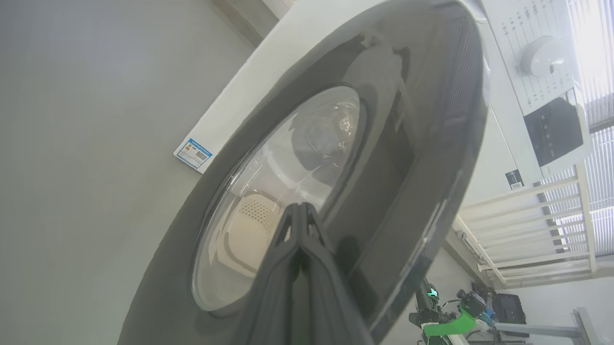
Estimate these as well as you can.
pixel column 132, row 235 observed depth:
0.526 m
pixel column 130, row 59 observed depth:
0.699 m
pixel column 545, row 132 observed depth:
0.414 m
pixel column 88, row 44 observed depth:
0.626 m
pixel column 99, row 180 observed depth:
0.526 m
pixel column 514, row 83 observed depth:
0.365 m
